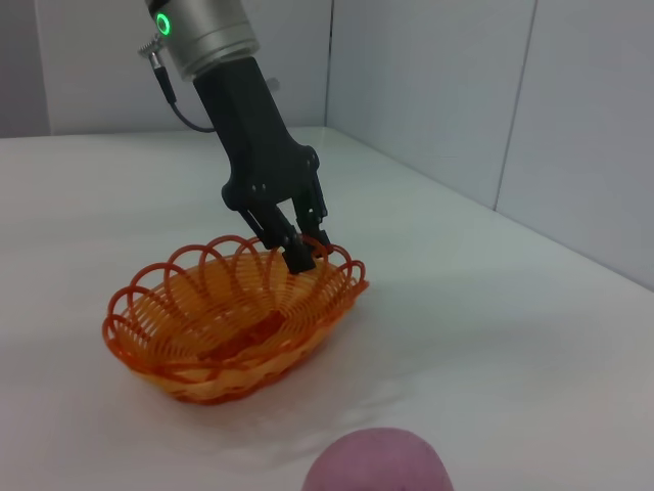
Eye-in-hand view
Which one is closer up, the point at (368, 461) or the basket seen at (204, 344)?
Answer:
point at (368, 461)
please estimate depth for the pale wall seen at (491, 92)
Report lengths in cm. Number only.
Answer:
64.9
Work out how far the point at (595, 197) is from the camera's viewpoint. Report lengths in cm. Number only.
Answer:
55.0
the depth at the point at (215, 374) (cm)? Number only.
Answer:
31.5
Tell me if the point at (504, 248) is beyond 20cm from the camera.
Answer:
yes
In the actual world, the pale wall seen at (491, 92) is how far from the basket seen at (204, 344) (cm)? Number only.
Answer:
42.3
